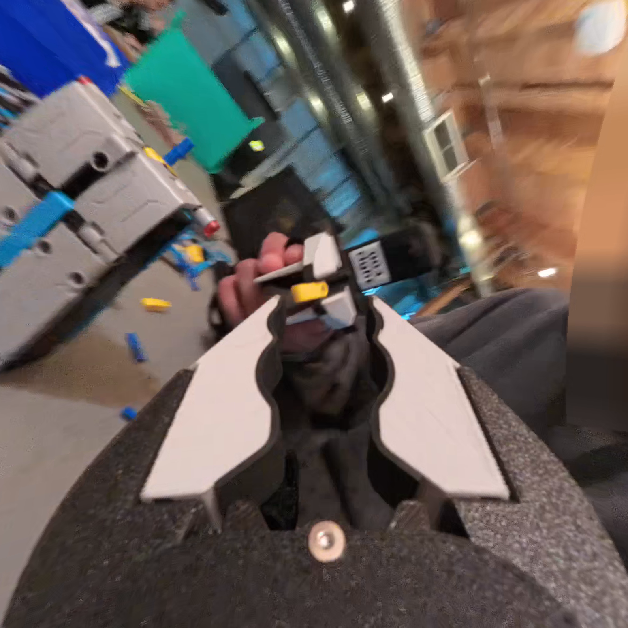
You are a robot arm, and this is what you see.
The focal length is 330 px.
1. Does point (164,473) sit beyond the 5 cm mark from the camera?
yes
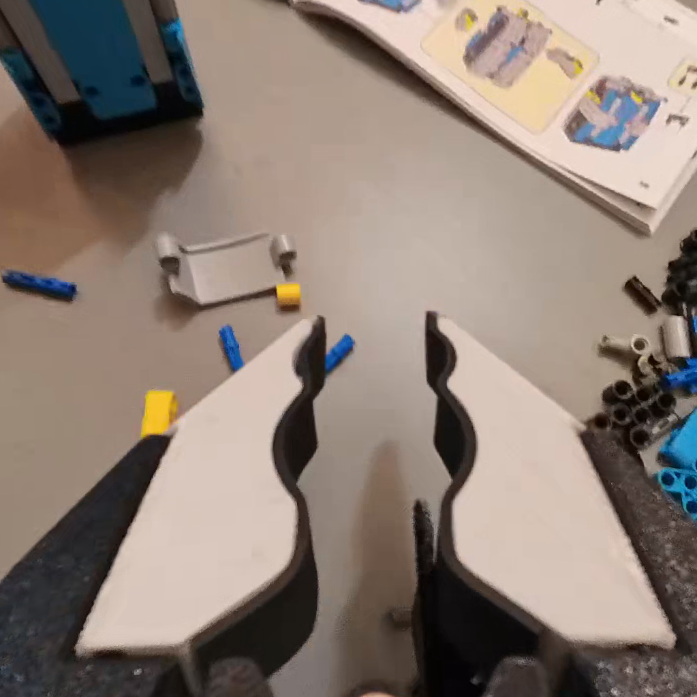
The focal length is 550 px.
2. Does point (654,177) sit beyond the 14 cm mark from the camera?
yes
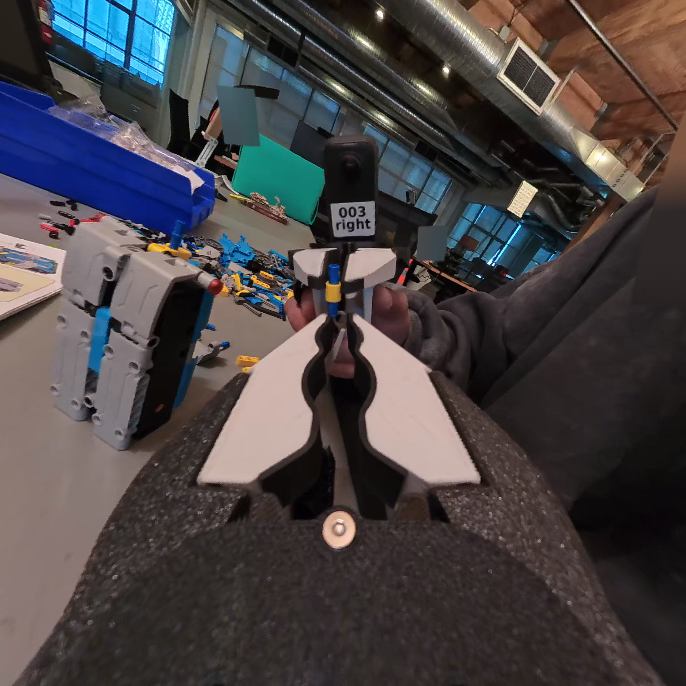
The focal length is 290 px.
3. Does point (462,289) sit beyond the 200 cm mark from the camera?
yes
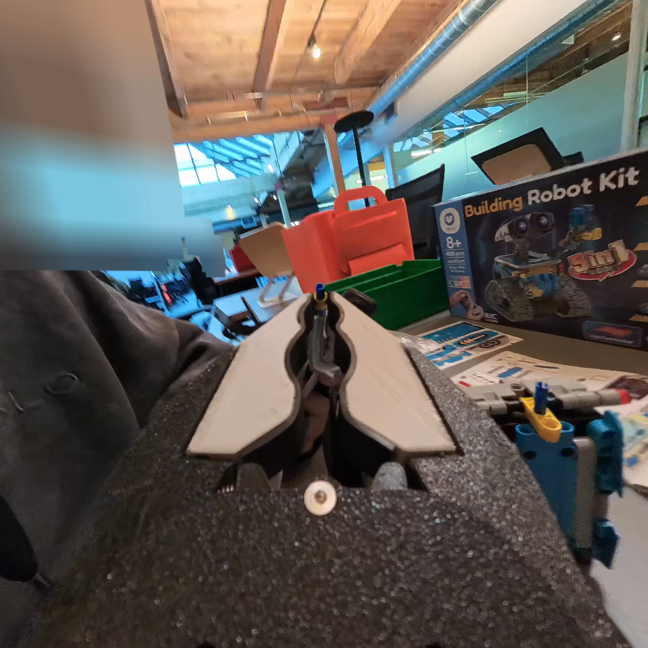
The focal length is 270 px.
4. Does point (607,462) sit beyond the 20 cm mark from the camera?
no
